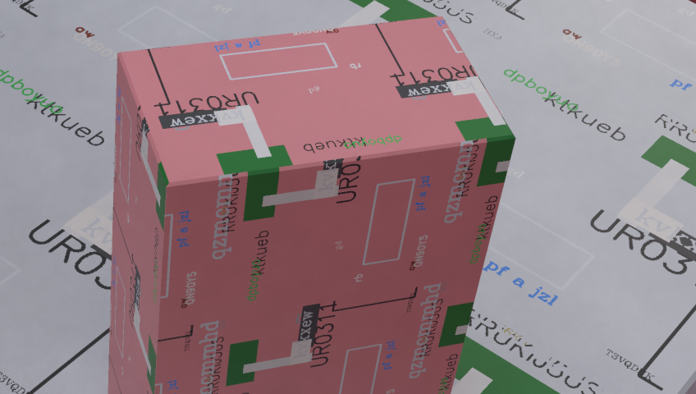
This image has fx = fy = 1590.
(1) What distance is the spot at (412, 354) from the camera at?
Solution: It's about 499 mm away.
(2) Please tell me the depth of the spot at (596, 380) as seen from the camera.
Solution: That's 612 mm.
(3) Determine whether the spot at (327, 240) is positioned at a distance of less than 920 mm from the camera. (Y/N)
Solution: Y.
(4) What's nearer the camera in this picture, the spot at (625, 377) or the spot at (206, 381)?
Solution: The closer one is the spot at (206, 381).
